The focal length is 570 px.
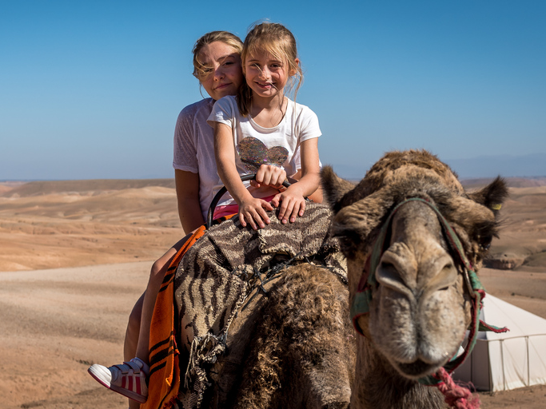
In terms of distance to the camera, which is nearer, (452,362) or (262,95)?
(452,362)

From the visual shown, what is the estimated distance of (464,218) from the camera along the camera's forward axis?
2.25m

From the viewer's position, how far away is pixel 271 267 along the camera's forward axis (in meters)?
3.65

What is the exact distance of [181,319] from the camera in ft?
11.3

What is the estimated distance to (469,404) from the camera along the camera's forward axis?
2.07 m

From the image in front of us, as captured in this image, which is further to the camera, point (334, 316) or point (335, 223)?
point (334, 316)

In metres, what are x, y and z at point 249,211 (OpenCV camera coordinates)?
(-0.15, 0.04, 3.62)

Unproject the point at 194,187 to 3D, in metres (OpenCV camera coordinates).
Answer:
(-0.65, -0.14, 4.70)

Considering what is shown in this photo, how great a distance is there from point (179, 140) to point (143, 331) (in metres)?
1.67

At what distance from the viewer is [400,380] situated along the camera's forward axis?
2331 mm

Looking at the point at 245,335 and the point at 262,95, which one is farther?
the point at 262,95

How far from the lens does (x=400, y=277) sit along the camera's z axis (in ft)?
6.17

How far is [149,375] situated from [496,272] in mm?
24106

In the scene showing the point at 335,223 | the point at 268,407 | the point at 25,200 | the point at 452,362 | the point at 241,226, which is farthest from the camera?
the point at 25,200

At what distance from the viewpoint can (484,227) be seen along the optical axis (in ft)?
7.49

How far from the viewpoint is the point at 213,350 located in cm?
323

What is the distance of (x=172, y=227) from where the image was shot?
45.0m

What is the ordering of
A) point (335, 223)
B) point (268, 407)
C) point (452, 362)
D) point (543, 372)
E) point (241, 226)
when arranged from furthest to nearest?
point (543, 372)
point (241, 226)
point (268, 407)
point (335, 223)
point (452, 362)

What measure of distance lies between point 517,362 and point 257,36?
11.5 metres

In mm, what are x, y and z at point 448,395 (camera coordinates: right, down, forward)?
(639, 692, 2075)

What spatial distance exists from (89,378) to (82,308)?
5946 millimetres

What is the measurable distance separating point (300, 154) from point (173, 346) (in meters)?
1.69

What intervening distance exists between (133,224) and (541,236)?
29.9m
